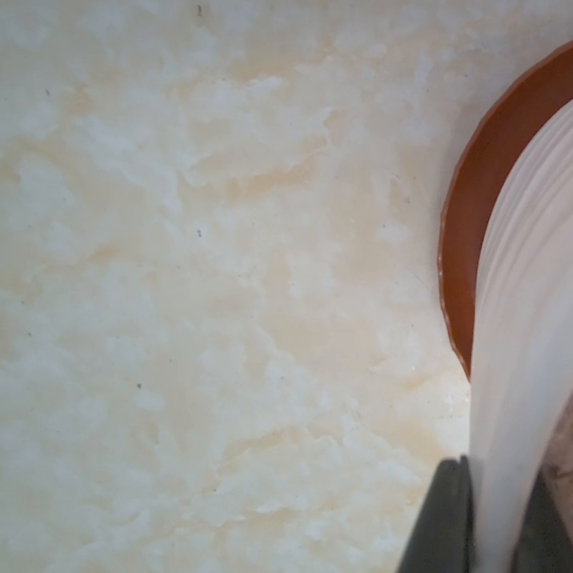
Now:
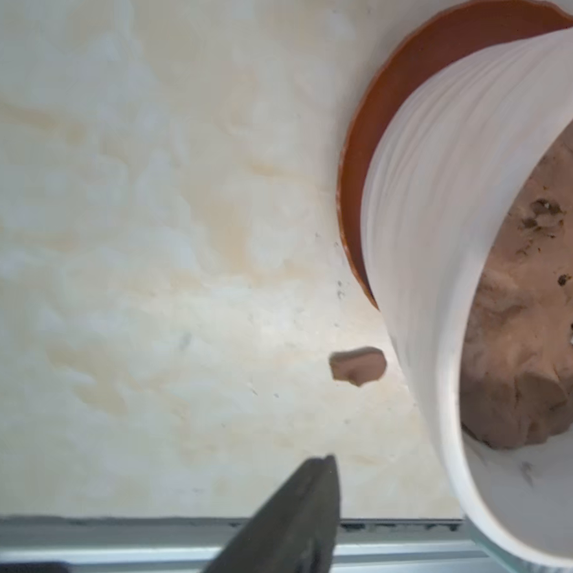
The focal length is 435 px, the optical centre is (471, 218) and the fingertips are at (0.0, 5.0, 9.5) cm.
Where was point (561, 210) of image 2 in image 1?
out of view
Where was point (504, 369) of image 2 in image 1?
out of view
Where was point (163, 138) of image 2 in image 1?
[340, 407]
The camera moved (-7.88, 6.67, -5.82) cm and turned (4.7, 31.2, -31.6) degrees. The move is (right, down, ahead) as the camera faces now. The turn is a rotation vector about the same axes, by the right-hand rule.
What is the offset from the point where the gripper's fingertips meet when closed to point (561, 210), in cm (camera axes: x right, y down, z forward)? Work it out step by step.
Same point in image 1: out of view, so can't triangulate
Depth ≈ 18.5 cm
Right of the camera = (x - centre x) * depth / focal length = (561 - 471) * 18.5 / 435 = 3.8 cm
Down from the camera = (y - centre y) * depth / focal length = (210 - 218) * 18.5 / 435 = -0.3 cm
Offset = (right, down, depth) - fingertips = (3.8, -0.3, 18.5) - (0.0, 5.0, 9.5) = (3.8, -5.3, 9.0) cm
Between the fingers? no
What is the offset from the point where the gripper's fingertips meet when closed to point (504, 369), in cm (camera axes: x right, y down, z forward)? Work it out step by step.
Same point in image 1: out of view, so can't triangulate
Depth ≈ 19.5 cm
Right of the camera ≈ 1.5 cm
Down from the camera ≈ 6.3 cm
Offset = (right, down, depth) - fingertips = (1.5, 6.3, 19.5) - (0.0, 5.0, 9.5) = (1.5, 1.3, 10.0) cm
Between the fingers? no
